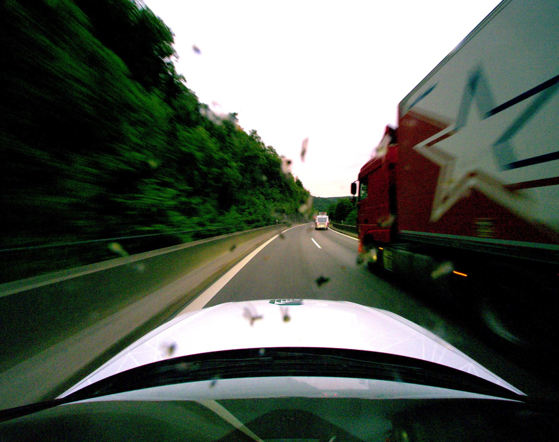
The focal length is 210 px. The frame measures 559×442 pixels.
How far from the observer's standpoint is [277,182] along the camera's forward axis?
55.0 meters

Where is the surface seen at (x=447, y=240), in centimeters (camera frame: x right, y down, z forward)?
(244, 31, 310)

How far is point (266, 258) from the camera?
334 inches

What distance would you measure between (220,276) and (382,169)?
512 centimetres

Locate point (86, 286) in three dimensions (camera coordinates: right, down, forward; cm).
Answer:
(-259, 86, 276)

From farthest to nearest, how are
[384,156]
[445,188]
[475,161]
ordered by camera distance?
[384,156], [445,188], [475,161]

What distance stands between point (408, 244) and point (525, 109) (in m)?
2.84

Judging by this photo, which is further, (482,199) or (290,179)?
(290,179)

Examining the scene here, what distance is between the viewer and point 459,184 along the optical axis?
2.88 m

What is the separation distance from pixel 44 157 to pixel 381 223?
14894 mm

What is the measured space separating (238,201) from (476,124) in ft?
111

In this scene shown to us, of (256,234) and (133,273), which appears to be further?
(256,234)

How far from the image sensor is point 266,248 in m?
11.3

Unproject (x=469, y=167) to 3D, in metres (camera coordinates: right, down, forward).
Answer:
(2.43, -0.67, 2.73)

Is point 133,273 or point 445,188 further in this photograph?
point 133,273

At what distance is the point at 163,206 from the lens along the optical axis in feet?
42.3

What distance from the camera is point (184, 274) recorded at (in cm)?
529

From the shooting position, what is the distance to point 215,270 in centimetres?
577

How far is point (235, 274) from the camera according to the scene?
605 cm

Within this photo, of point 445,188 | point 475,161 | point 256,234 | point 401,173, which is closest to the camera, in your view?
point 475,161

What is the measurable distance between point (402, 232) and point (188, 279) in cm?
491

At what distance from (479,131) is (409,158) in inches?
62.0

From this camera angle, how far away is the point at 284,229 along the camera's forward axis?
31901mm
